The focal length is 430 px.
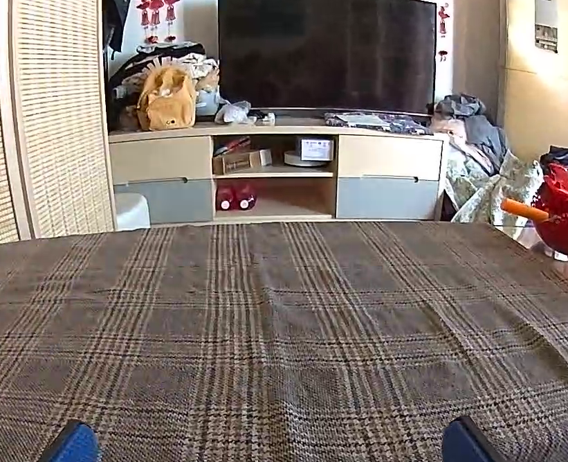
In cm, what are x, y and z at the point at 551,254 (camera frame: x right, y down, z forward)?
(51.2, 2.5, 70.3)

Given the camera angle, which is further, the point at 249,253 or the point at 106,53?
the point at 106,53

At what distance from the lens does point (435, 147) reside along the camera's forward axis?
171.3cm

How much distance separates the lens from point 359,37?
6.290 feet

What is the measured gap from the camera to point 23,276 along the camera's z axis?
0.540m

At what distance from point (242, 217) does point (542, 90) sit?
1.564 metres

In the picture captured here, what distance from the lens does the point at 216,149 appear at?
173.8cm

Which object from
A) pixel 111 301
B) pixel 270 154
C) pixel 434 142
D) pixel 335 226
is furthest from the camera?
pixel 270 154

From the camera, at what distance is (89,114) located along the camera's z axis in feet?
3.559

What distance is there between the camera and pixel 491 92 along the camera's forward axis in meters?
2.031

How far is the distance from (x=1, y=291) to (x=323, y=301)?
43.4 cm

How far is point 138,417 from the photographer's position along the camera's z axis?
0.293 m

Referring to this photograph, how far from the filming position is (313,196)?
196.2 cm

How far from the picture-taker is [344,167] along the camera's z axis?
1.712 m

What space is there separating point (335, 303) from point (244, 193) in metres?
1.418

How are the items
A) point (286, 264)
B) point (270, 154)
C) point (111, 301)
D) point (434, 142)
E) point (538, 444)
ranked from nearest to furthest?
1. point (538, 444)
2. point (111, 301)
3. point (286, 264)
4. point (434, 142)
5. point (270, 154)

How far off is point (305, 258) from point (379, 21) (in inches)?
68.99

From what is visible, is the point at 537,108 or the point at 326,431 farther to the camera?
the point at 537,108

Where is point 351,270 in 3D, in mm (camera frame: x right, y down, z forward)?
(89, 51, 554)

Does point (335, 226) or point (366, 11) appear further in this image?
point (366, 11)

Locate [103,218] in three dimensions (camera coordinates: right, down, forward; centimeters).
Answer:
(-54.1, -5.1, 120.8)

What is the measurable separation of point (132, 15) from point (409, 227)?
187.9cm

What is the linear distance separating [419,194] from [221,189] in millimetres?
850
